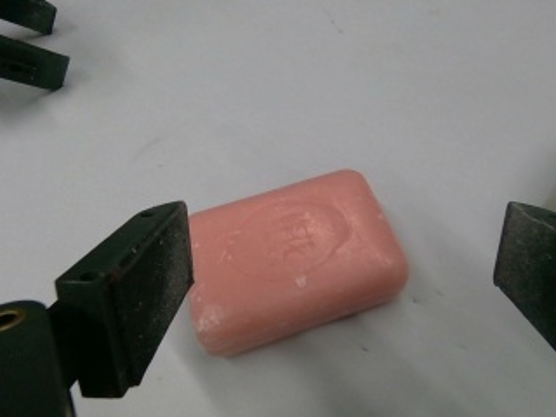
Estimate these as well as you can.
depth from camera for the point at (332, 65)
(Unit: cm) Number only.
Answer:
23.7
Of the point at (190, 105) and the point at (87, 271), which is a longer way from the camera?
Answer:
point at (190, 105)
Calculate the distance from the point at (68, 129) to the point at (332, 65). (Unit: cm) Number only.
Answer:
16.4
Taking the point at (405, 160) as the closer one, how much farther is the point at (68, 129)? (Unit: cm) Number only.
Answer:
5.1
Which is closer: the point at (490, 23), the point at (386, 242)?
Answer:
point at (386, 242)
Estimate the distance that separates the point at (386, 242) and the point at (87, 271). (Unit: cm) Number only.
Answer:
9.6
Estimate how far the point at (490, 23) lies from the point at (405, 160) in the physical scene. (Unit: cm) Number only.
Answer:
14.0
